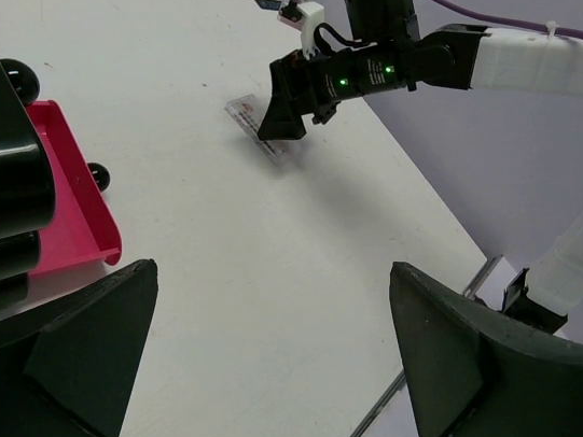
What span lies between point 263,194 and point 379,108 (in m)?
0.48

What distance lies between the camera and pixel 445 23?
80.1 centimetres

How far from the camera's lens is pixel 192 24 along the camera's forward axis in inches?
26.69

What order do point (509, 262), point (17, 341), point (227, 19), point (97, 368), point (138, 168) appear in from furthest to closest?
point (509, 262) → point (227, 19) → point (138, 168) → point (97, 368) → point (17, 341)

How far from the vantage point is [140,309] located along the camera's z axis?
134 millimetres

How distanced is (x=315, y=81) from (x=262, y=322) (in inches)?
11.65

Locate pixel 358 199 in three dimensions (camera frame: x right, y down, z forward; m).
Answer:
(0.107, -0.030, 0.683)

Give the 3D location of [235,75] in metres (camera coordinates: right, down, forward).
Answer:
(-0.089, -0.226, 0.671)

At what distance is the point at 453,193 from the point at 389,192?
8.51 inches

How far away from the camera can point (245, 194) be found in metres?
0.55

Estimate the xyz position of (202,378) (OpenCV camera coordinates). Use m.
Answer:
(-0.083, 0.148, 0.388)

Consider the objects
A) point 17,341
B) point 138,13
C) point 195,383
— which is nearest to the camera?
point 17,341

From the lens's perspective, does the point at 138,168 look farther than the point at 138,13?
No

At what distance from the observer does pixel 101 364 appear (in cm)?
10.6

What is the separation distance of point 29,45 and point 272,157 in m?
0.32

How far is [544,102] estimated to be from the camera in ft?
2.45

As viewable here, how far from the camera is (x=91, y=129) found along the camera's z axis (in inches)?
18.22

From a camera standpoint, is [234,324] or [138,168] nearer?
[234,324]

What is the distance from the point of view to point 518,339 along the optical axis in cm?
7.8

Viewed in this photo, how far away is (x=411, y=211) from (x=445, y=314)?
685mm

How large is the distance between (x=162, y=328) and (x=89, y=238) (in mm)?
108

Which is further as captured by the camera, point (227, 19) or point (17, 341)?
point (227, 19)

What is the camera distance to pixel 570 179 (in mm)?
760
